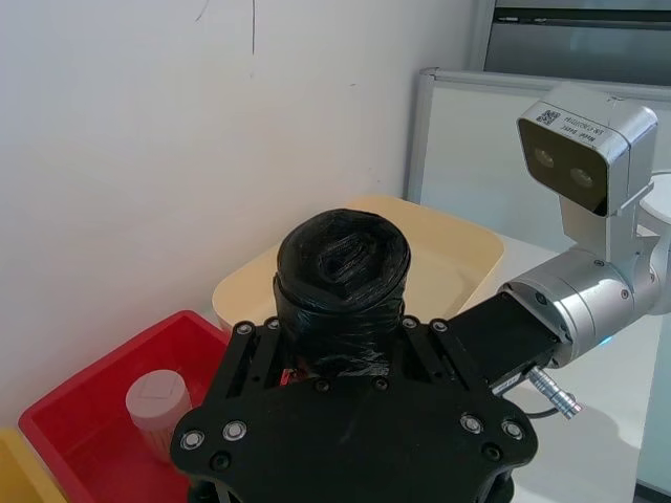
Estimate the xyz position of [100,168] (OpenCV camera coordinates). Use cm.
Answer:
(-23.0, -8.3, 40.2)

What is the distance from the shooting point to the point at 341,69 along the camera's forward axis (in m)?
0.65

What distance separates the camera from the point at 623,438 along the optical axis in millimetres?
441

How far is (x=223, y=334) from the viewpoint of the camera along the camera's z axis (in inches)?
17.68

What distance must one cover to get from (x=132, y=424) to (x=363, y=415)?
419 millimetres

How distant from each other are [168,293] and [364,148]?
17.46 inches

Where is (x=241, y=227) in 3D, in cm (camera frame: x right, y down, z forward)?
(-13.0, -3.5, 58.1)

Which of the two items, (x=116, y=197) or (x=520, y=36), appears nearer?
(x=116, y=197)

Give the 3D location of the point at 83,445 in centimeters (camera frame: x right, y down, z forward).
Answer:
(-25.4, 19.5, 41.3)

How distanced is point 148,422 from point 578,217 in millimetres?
358

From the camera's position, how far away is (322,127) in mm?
651

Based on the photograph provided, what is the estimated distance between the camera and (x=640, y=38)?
92.7 centimetres

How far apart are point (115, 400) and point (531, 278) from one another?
42.4cm

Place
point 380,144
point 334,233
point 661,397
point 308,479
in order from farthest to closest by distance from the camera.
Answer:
point 661,397 > point 380,144 > point 334,233 > point 308,479

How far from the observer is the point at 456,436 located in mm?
102

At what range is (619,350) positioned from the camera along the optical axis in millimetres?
552

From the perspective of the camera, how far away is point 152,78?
414mm

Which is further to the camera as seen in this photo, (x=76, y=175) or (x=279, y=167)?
(x=279, y=167)

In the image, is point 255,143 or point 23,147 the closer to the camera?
point 23,147

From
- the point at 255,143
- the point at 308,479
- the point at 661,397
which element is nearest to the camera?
the point at 308,479

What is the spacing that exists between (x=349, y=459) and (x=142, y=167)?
421 mm

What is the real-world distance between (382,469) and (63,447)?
1.427ft

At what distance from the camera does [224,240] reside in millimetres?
563
